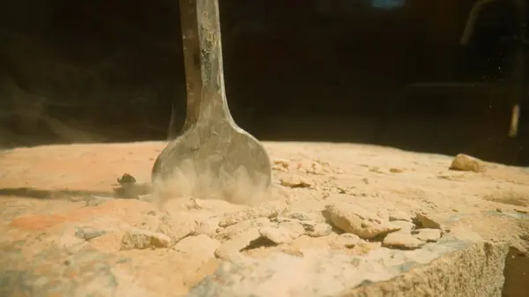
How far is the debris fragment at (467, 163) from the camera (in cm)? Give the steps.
Opposite edges: (451, 161), (485, 165)
Actual size ≈ 1.9 cm
Size in pixels = sqrt((485 - 451)^2 + (165 - 161)^2) = 34 px
Focal length ≈ 750 px
Distance = focal length * actual size / size in pixels = 750 * 1.9 / 34 = 41.9 cm
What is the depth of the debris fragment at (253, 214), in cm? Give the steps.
Opposite edges: (220, 220), (287, 206)
Actual size ≈ 2.8 cm
Size in pixels = sqrt((287 - 220)^2 + (220 - 206)^2) = 68 px
Distance = focal length * actual size / size in pixels = 750 * 2.8 / 68 = 30.9 cm
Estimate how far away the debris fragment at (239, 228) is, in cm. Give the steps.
Opposite edges: (216, 236), (268, 218)
Actual size ≈ 2.1 cm
Size in pixels = sqrt((268 - 216)^2 + (236 - 218)^2) = 55 px
Distance = focal length * actual size / size in pixels = 750 * 2.1 / 55 = 28.6 cm
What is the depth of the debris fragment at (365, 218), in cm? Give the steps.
Opposite edges: (325, 206), (398, 229)
Actual size ≈ 3.0 cm
Size in pixels = sqrt((398 - 325)^2 + (229 - 206)^2) = 77 px
Distance = focal length * actual size / size in pixels = 750 * 3.0 / 77 = 29.2 cm
